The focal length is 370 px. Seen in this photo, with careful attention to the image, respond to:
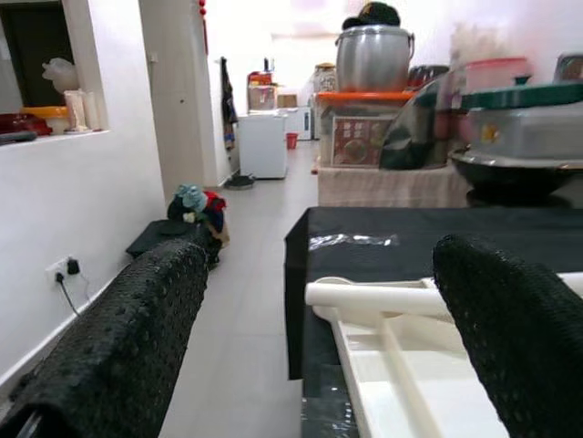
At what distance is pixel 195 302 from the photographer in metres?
0.093

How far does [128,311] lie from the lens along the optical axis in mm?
64

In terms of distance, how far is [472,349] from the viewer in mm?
86

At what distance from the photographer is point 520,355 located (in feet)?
0.230

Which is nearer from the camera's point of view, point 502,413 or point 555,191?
point 502,413

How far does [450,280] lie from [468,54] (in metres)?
1.590

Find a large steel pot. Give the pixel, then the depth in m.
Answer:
(375, 57), 1.248 m

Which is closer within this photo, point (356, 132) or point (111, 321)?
point (111, 321)

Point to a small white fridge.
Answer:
[263,144]

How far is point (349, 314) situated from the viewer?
390 millimetres

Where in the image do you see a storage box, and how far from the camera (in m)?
[369,127], 1.286 m

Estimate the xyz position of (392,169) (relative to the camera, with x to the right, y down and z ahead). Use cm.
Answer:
(34.2, -16.7, 128.6)

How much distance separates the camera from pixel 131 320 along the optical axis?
6.3cm

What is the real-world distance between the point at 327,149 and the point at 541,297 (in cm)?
128.8

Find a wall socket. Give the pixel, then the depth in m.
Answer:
(62, 267), 1.427 m

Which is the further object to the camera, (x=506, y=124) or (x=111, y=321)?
(x=506, y=124)

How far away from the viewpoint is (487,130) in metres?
1.052

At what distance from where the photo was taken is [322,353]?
1.228 feet

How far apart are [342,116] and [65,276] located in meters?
1.224

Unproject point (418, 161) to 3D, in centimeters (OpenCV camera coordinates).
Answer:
(44.2, -20.0, 130.9)

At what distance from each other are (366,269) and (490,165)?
61.6cm
